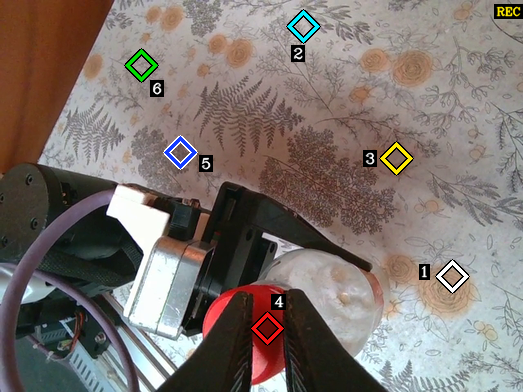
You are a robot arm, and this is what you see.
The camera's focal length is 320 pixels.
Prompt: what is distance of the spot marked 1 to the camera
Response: 28.7 centimeters

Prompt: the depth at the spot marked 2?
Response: 38.2 centimeters

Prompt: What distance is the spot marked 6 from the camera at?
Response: 49.5 centimeters

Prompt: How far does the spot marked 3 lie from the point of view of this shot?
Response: 32.0 centimeters

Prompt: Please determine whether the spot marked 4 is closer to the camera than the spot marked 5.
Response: yes

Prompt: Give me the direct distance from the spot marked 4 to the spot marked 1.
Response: 25.2 centimeters

